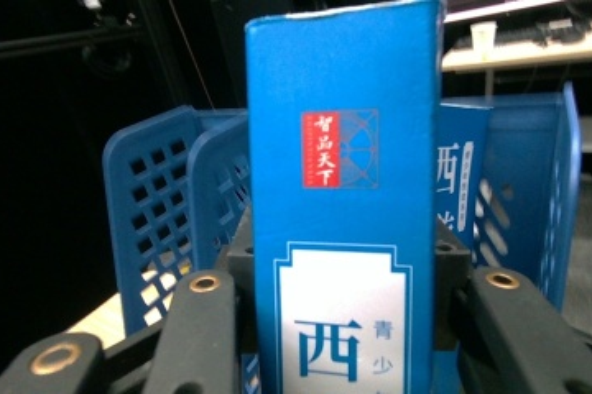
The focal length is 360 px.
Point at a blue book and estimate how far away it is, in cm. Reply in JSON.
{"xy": [341, 63], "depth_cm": 6.3}
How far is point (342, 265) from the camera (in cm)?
6.8
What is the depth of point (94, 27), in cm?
125.3
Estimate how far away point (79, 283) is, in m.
1.332
